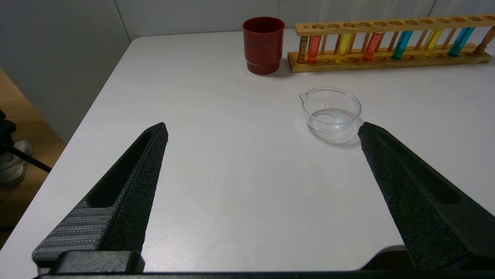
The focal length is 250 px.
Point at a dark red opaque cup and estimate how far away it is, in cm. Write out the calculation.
Pixel: (262, 57)
Edges: (263, 16), (263, 74)
Span in pixels = 74 - 16 = 58 px
Actual span ≈ 11.5 cm
Distance = focal length * actual span / span in pixels = 250 * 11.5 / 58 = 49.6 cm
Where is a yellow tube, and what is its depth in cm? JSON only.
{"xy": [346, 36], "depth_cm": 47.6}
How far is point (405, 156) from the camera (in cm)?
9.5
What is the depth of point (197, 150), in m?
0.377
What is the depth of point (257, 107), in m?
0.439
